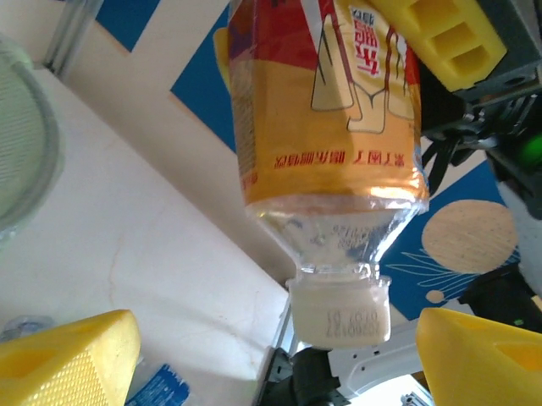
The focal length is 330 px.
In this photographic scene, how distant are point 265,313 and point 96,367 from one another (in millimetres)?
609

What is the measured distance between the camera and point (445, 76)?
0.105 meters

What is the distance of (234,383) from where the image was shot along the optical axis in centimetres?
51.0

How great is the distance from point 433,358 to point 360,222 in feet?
0.129

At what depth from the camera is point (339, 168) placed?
8.4cm

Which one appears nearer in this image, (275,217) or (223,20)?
(275,217)

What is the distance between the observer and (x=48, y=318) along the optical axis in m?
0.398

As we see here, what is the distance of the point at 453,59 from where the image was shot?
10.3 cm

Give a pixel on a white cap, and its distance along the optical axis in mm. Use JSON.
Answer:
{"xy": [339, 309], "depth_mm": 91}

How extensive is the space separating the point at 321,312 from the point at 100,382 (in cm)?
5.7

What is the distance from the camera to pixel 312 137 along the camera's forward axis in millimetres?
87

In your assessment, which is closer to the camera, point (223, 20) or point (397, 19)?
point (397, 19)

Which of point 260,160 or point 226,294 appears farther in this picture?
point 226,294

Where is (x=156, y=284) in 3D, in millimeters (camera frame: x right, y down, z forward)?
(-184, 131, 530)

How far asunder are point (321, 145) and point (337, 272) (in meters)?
0.036

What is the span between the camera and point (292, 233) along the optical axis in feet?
0.310

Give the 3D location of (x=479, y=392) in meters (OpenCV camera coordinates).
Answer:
(0.042, 0.038, 0.067)

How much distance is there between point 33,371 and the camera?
0.208ft
